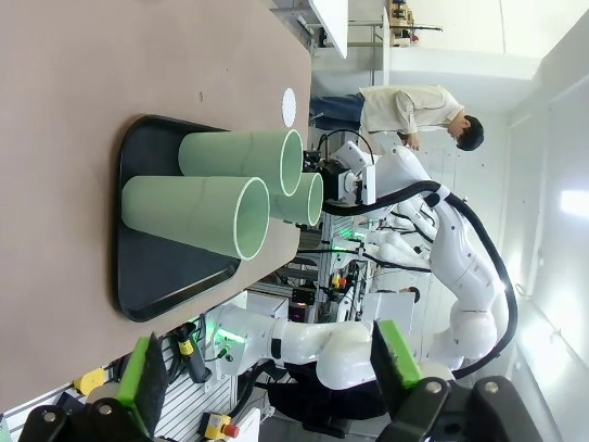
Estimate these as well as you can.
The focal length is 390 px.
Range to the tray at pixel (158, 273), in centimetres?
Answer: Depth: 52.3 centimetres.
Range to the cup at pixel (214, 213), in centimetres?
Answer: Depth: 37.4 centimetres.
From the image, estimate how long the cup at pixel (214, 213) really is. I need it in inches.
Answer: That's around 6.7 inches.
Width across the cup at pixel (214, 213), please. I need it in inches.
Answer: Best guess: 2.8 inches.
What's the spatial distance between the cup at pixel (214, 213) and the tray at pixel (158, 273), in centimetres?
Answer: 20.1 centimetres
